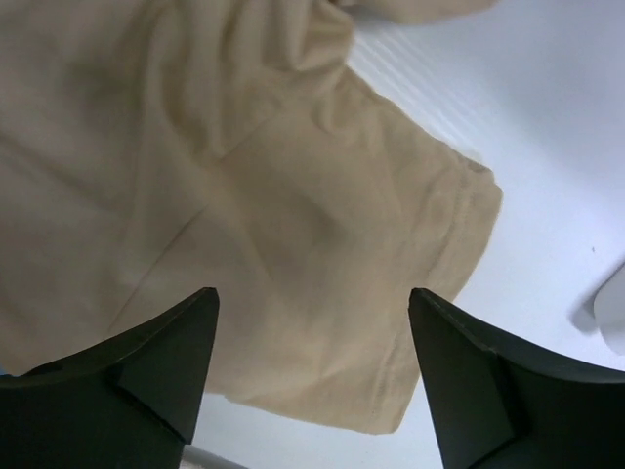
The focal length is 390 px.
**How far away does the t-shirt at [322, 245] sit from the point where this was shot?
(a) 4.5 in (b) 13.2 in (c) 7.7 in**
(c) 7.7 in

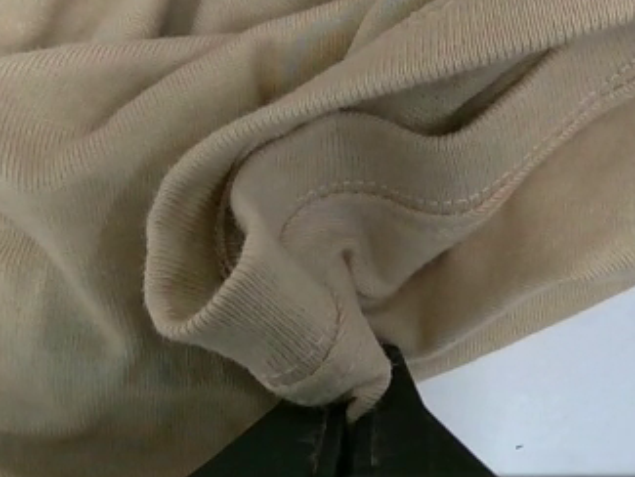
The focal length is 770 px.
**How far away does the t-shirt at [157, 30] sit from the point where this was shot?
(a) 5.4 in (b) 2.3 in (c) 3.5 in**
(a) 5.4 in

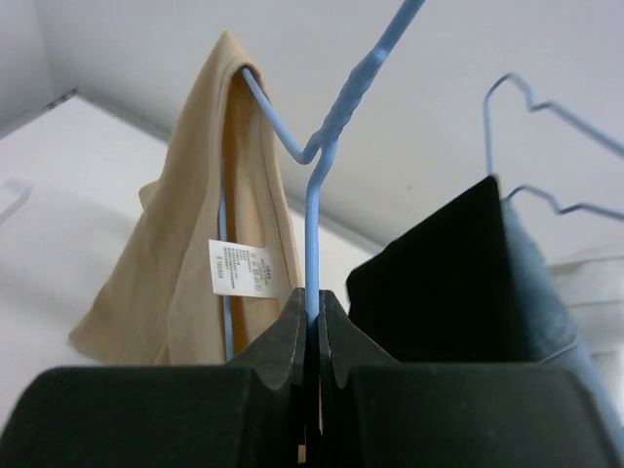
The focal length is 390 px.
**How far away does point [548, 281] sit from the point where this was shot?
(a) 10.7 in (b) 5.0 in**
(a) 10.7 in

